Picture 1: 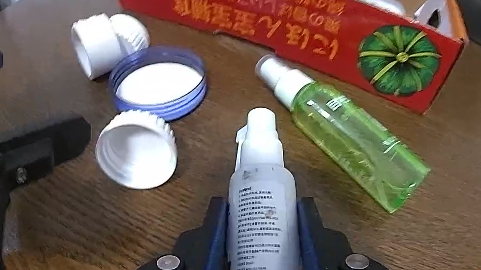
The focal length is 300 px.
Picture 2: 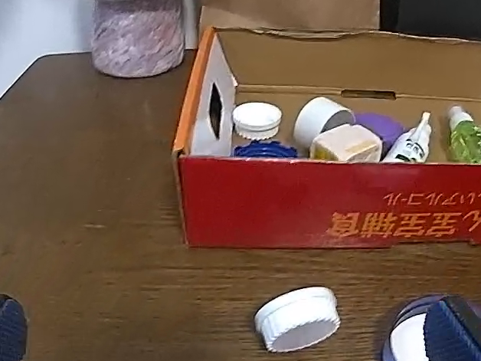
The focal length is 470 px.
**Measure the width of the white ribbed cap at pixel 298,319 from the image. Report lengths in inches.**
1.6 in

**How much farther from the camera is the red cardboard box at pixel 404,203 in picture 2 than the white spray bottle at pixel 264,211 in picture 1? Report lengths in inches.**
6.1 in

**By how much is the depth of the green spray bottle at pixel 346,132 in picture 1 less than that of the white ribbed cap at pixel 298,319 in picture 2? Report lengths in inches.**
1.9 in

